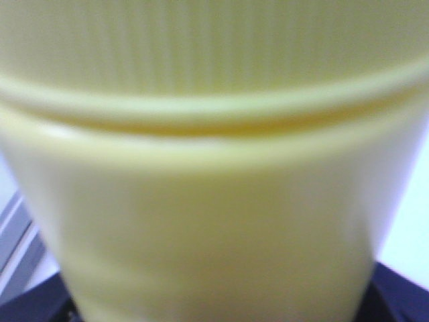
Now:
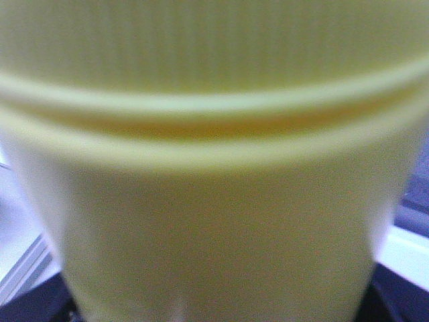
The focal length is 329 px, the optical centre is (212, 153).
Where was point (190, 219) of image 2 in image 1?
moved
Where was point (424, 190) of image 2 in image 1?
out of view
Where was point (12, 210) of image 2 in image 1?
out of view
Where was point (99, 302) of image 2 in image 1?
on the gripper
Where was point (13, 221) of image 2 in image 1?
out of view
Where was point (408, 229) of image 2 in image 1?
out of view
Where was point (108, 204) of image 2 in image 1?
moved
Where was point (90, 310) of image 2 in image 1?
on the gripper
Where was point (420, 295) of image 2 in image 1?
on the gripper
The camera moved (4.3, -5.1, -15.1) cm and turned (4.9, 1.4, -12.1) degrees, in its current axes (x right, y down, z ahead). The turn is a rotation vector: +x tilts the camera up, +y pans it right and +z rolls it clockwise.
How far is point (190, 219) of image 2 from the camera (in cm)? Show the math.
Match in image 1: it moved, so can't triangulate
Estimated depth ~ 9.9 cm
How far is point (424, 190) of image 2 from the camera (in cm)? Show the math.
Match in image 1: out of view, so can't triangulate
Estimated depth ~ 38.0 cm
